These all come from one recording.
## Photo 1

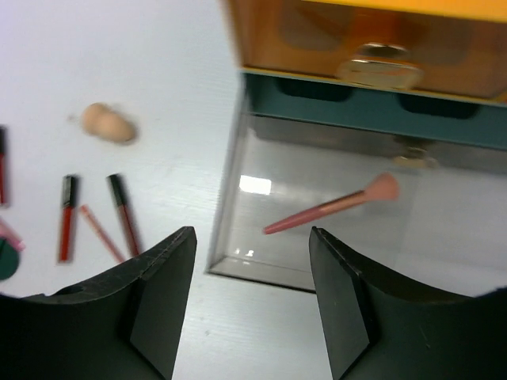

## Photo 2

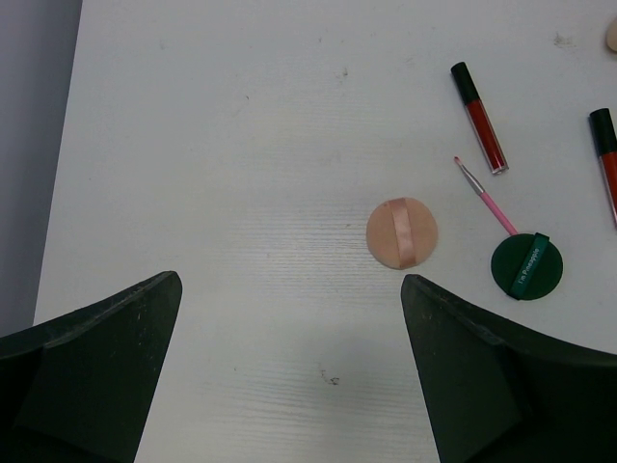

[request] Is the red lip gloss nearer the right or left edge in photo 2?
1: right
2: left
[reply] 1
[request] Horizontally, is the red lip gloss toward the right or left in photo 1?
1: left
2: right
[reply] 1
